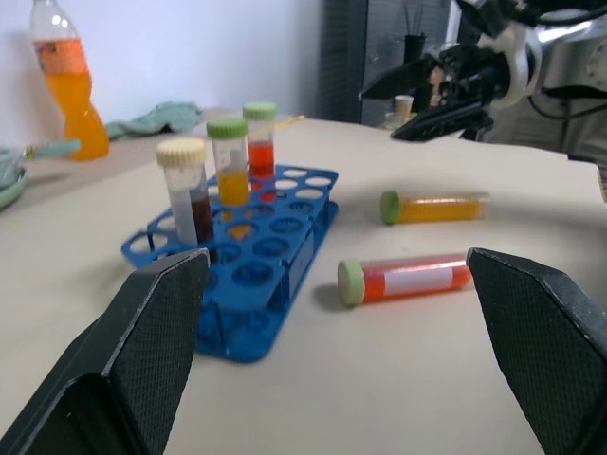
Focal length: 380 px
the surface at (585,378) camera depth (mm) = 60
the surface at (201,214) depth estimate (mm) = 275
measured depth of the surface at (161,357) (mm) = 71
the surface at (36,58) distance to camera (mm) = 598
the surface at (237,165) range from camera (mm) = 332
